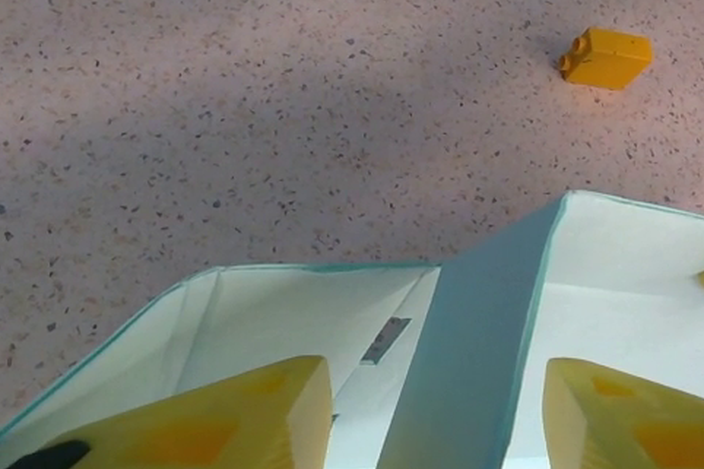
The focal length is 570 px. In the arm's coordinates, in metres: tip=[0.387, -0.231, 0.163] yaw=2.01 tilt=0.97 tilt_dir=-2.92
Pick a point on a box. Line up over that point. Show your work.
Box: pixel (649, 310)
Spot straight below the gripper: (437, 386)
Offset right in the picture ≈ 0.062 m
Offset up in the picture ≈ 0.023 m
Picture right, in the arm's axes = (cos(yaw), sin(yaw)) = (cos(2.01), sin(2.01)) = (-0.425, 0.905)
Picture up, in the arm's axes = (-sin(yaw), cos(yaw)) = (-0.905, -0.425)
Move = offset right * picture right + offset up * picture up = 0.062 * (-0.425, 0.905) + 0.023 * (-0.905, -0.425) = (-0.047, 0.046) m
New position = tip + move = (0.387, -0.231) + (-0.047, 0.046) = (0.340, -0.185) m
Length of the move = sqrt((-0.047)^2 + 0.046^2) = 0.066 m
Already lined up (within 0.02 m)? 0.066 >= 0.02, so no
